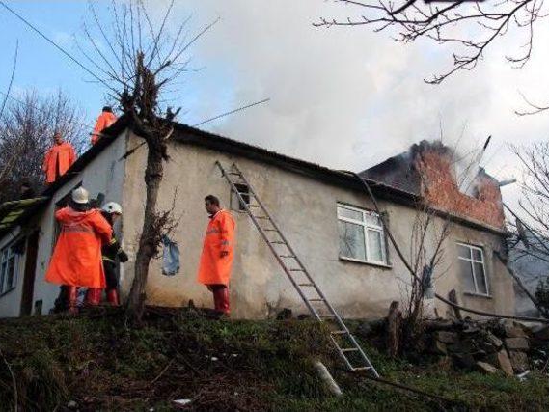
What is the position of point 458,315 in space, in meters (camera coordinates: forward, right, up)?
(11.39, 3.66, -2.18)

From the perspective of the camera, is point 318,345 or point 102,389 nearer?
point 102,389

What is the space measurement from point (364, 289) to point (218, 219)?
473 centimetres

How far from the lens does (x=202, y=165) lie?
32.6 ft

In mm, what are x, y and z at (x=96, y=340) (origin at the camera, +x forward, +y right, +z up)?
(6375, -1951, -1474)

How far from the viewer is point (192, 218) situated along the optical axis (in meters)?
9.56

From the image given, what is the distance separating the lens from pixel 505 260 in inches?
635

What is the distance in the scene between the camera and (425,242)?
1339cm

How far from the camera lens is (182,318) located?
7.19 meters

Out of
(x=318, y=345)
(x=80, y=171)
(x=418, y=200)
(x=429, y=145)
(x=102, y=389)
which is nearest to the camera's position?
(x=102, y=389)

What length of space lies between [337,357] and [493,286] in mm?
9794

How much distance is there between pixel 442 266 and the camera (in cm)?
1405

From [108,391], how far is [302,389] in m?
2.09

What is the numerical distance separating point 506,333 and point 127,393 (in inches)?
292

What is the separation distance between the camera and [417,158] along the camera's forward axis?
55.9 feet

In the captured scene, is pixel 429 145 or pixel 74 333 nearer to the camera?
pixel 74 333

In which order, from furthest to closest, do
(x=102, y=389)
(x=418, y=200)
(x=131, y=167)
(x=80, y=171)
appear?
(x=418, y=200)
(x=80, y=171)
(x=131, y=167)
(x=102, y=389)

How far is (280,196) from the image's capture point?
1098cm

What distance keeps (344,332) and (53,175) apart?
7271 mm

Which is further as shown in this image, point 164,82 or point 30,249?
point 30,249

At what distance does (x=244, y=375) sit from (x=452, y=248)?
964cm

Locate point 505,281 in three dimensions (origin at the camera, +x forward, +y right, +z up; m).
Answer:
(16.15, 6.50, -2.12)

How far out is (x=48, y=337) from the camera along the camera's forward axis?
6196mm
